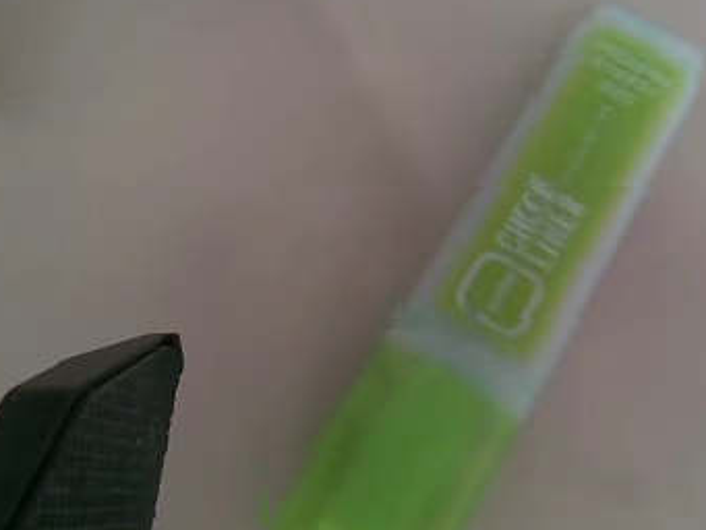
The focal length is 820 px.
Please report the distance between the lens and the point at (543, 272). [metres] 0.140 metres
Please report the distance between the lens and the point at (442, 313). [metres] 0.138 metres
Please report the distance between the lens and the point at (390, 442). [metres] 0.129 metres
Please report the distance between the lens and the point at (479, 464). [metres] 0.128 metres
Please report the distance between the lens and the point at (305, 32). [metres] 0.169 metres
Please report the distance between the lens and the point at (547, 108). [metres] 0.154 metres
